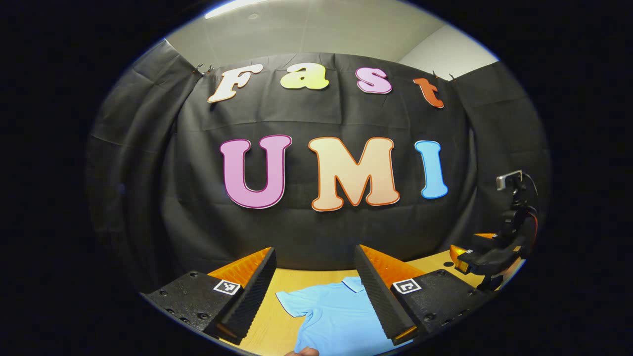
**Which is the more faraway one, point [357, 75] or point [343, 263]?
Options: point [343, 263] | point [357, 75]**
point [357, 75]

**If I'm looking through this camera, how far away is point [237, 281]?
Options: 2.9 in | 6.0 in**
2.9 in

**What depth does the camera see point [301, 192] at?
Options: 6.1 in | 11.6 in | 3.2 in | 22.1 in**
22.1 in

**I'd like the distance from the camera to point [226, 230].
Options: 22.5 in | 13.1 in | 38.6 in | 7.7 in**
22.5 in

**Please tell me the depth of point [213, 119] as seen from the camera.
Options: 16.6 in | 24.6 in**
24.6 in

**Say the depth of point [311, 237].
Options: 10.4 in | 45.4 in | 21.8 in**
21.8 in

